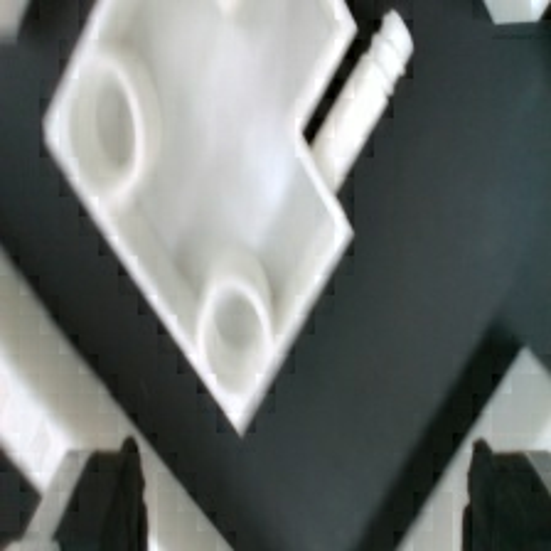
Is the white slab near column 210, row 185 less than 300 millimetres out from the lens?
yes
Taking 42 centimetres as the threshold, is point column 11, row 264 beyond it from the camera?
no
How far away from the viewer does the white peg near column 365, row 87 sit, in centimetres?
16.0 centimetres or so.
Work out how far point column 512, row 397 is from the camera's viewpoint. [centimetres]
Roughly 19.0 centimetres from the viewpoint.
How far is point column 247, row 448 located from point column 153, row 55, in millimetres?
Roughly 119 millimetres in a straight line.
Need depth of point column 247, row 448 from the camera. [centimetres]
I'd say 20.7 centimetres.
